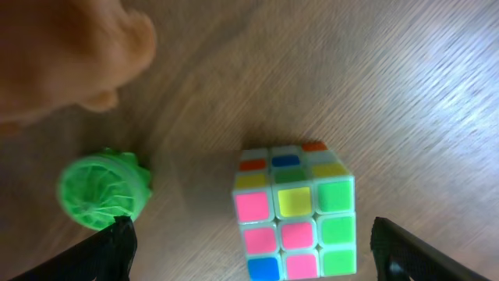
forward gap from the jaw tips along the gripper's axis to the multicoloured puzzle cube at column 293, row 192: 1.0 inches
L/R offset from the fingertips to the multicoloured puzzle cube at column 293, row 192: right by 0.8 inches
